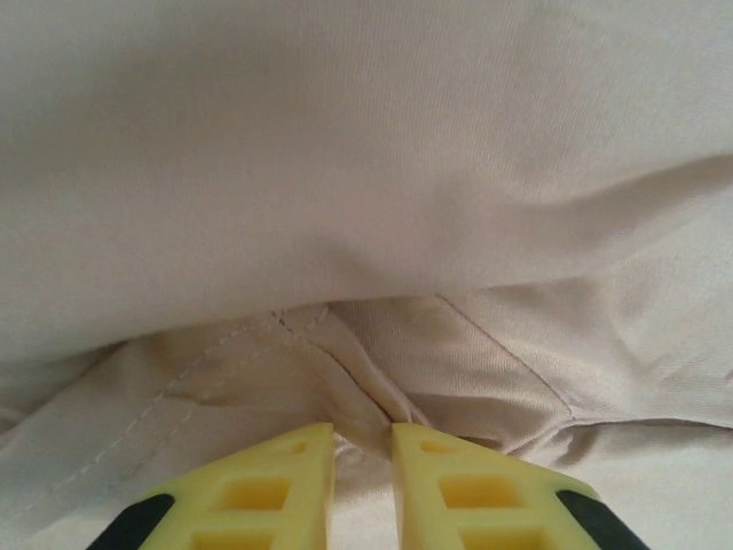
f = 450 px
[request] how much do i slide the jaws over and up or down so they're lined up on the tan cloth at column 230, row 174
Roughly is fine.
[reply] left 24 mm, up 53 mm
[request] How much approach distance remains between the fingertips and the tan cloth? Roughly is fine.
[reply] about 12 mm
